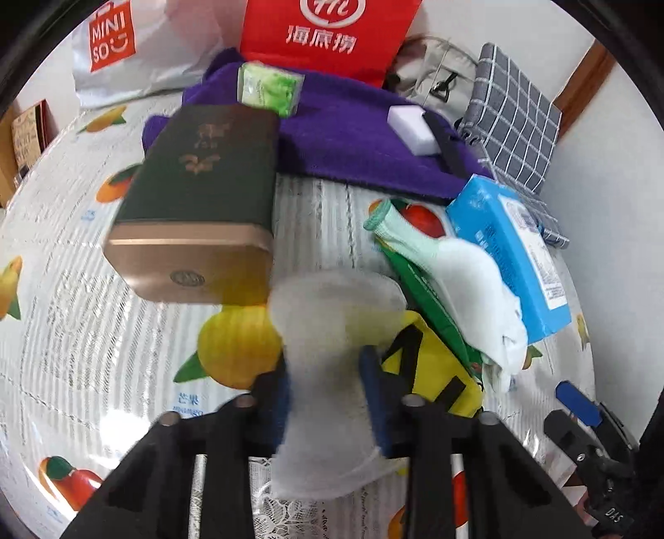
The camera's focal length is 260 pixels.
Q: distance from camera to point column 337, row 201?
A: Around 20.1 centimetres.
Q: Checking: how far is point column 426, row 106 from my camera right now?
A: Around 31.3 centimetres.
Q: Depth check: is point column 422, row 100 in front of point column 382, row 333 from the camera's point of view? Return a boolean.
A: False
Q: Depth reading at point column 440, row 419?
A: Around 6.5 centimetres.
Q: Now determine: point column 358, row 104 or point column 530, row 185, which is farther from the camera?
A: Point column 530, row 185.
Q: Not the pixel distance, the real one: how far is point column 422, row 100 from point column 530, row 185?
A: Around 27.9 centimetres.
